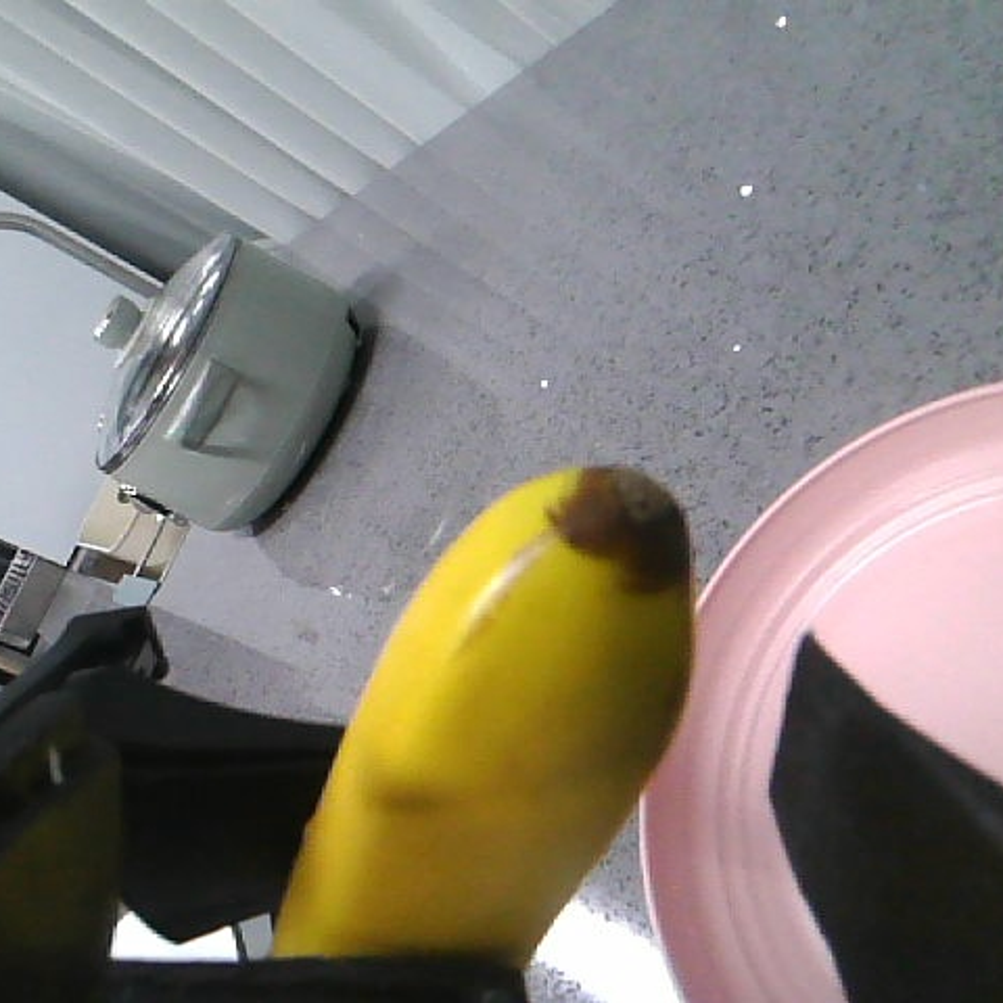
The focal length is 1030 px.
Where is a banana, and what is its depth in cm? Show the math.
Location: (510, 730)
Edges: (372, 674), (636, 795)
Apparent span = √((636 - 372)² + (795 - 674)²) = 290 px
Actual span ≈ 3.6 cm
Depth = focal length · actual span / apparent span = 1030 · 3.6 / 290 = 12.8 cm
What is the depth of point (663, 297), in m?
0.517
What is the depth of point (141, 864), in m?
0.198
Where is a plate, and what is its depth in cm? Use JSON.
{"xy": [932, 548], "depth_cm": 30.1}
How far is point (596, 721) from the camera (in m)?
0.117
